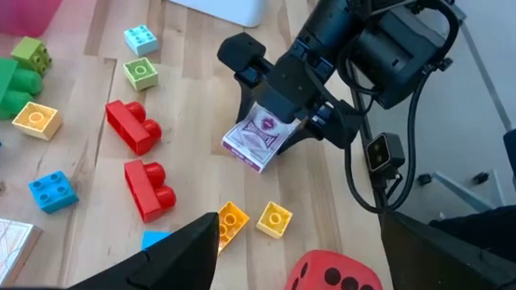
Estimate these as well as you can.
<question>If this photo were rotated 180 degrees, which would then sit nearer the top edge, the yellow block at column 37, row 120 or the red block at column 154, row 195?</question>
<answer>the red block</answer>
<question>Which side of the blue block at column 54, row 195, left or right from the camera's view, is nearer to the red block at column 154, row 195 for a hand to reach in?</question>
<answer>right</answer>
<question>If someone pokes the left side of the blue block at column 54, row 195 from the camera's perspective, does it slide farther or closer with respect to the red block at column 154, row 195?</question>
<answer>closer</answer>
<question>If the photo is rotated 90 degrees clockwise, which ends up farther left: the yellow block at column 37, row 120 or the blue block at column 54, row 195?</question>
<answer>the blue block</answer>
